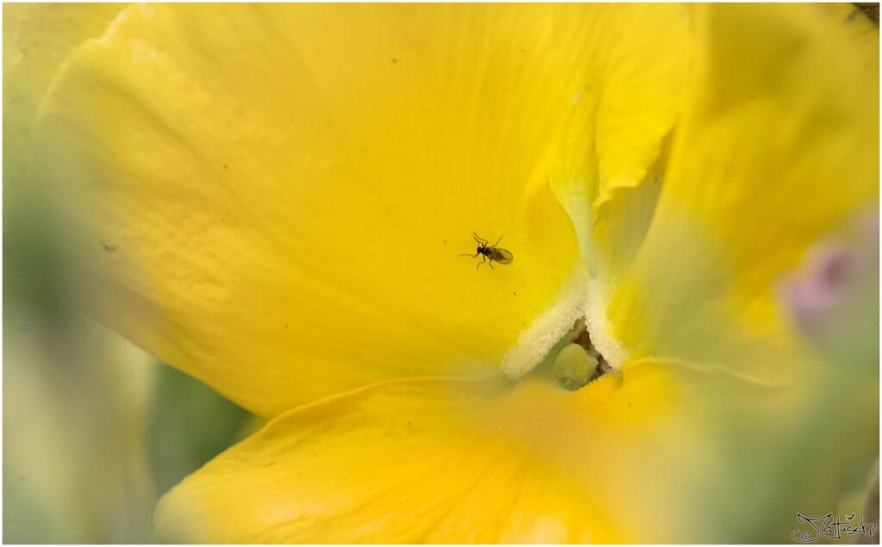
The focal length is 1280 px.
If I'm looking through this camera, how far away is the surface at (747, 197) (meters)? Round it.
0.06
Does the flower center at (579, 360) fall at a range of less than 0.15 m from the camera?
Yes.
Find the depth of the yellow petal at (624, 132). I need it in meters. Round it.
0.07
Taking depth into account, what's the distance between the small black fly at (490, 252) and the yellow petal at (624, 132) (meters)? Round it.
0.01
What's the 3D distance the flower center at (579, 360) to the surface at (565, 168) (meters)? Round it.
0.01
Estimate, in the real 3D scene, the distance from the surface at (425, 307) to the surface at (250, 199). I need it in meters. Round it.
0.01
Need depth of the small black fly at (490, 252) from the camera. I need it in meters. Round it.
0.07
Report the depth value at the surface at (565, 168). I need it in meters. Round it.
0.07
